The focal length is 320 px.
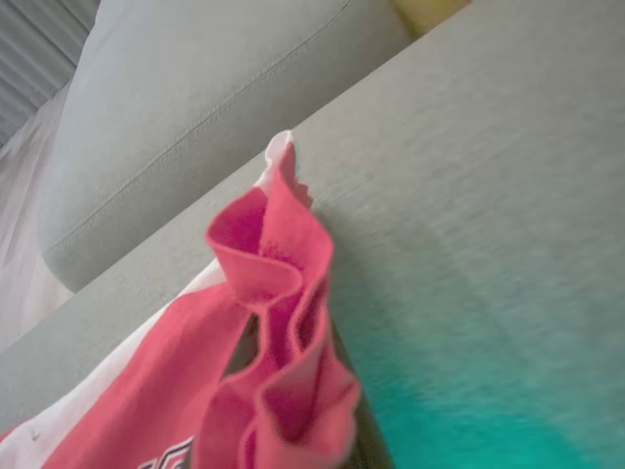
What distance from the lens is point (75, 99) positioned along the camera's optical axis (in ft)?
1.84

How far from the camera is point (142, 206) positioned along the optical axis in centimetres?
37.0

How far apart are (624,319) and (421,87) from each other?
0.13 metres

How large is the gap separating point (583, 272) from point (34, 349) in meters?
0.31

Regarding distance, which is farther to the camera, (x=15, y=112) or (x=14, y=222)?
(x=15, y=112)

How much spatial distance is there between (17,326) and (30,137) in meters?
2.16

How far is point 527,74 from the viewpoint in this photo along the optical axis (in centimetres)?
13.6

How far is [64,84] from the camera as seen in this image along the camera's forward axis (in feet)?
9.20

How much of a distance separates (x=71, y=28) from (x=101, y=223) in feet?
10.96

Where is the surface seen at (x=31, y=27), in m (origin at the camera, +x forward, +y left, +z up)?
(2.488, 2.305, 1.714)

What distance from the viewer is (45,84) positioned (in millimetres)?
2759

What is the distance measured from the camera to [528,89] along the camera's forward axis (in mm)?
131

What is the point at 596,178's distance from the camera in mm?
100

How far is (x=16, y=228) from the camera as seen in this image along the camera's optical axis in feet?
4.86

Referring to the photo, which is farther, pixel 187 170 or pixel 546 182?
pixel 187 170

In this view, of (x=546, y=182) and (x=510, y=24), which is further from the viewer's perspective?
(x=510, y=24)

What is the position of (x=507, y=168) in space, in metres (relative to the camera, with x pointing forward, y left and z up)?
(0.116, -0.066, 0.022)

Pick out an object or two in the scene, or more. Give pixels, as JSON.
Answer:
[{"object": "red cloth", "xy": [279, 273]}]
